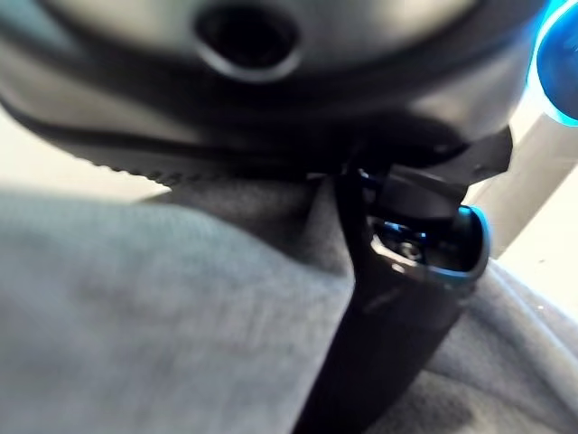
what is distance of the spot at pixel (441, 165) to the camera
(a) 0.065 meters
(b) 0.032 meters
a
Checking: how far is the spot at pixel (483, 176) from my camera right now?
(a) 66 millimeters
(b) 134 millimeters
a
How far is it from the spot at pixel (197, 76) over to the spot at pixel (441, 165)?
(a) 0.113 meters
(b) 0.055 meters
b
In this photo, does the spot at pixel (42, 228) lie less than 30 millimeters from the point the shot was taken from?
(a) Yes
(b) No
b
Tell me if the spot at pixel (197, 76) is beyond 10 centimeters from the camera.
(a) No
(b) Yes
a
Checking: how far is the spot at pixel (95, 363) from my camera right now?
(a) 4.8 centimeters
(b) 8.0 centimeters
a
